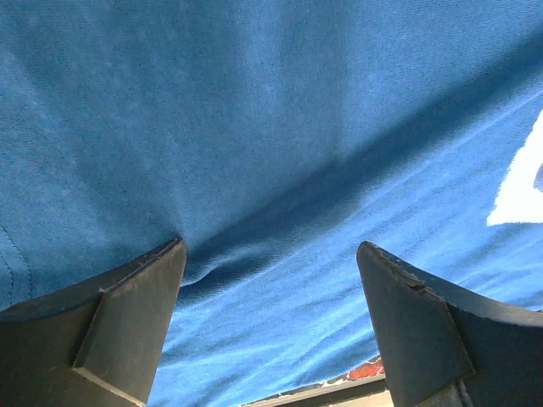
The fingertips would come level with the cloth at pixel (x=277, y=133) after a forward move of 0.021 metres.
